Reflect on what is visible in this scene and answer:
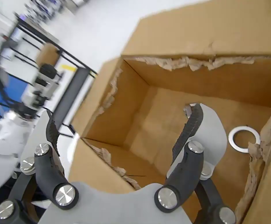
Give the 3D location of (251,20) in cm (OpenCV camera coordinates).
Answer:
(16.6, -12.8, 18.8)

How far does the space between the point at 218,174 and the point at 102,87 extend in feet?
1.06

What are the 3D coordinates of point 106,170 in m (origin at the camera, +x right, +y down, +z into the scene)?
(-0.054, 0.106, 0.252)

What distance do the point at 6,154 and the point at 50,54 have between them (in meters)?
1.03

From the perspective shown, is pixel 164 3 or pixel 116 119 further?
pixel 164 3

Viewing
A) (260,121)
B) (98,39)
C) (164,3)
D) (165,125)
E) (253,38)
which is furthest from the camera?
(98,39)

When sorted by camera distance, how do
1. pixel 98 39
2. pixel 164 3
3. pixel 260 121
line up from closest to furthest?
pixel 260 121 < pixel 164 3 < pixel 98 39

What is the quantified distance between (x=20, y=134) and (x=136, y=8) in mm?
2268

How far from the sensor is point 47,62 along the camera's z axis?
1099 millimetres

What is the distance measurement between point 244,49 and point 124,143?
36.5 centimetres

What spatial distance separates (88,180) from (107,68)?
0.28 metres

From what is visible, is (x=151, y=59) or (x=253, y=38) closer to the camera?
(x=253, y=38)

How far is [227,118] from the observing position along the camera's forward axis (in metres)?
0.32

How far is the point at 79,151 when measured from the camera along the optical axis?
317mm

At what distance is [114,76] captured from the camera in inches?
13.40

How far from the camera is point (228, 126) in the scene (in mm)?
309

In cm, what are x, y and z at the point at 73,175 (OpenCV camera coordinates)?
(-14.7, 14.9, 31.8)

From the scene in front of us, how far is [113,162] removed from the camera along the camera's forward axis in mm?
276

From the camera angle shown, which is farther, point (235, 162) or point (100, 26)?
point (100, 26)

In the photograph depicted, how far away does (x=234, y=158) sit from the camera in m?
0.28

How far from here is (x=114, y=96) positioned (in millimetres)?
347

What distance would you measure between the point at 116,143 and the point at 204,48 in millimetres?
327

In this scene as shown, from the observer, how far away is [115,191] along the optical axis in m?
0.23
